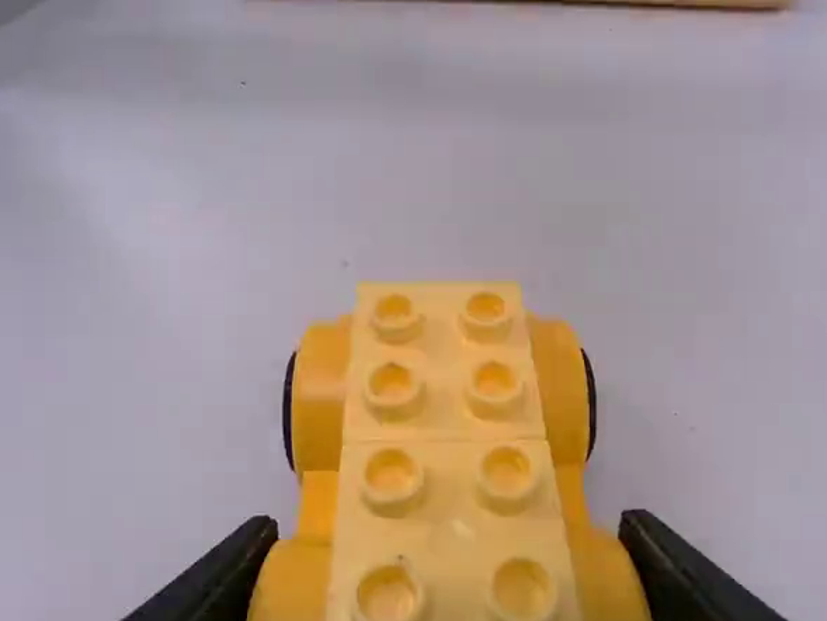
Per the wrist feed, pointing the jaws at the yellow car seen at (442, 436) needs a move up.
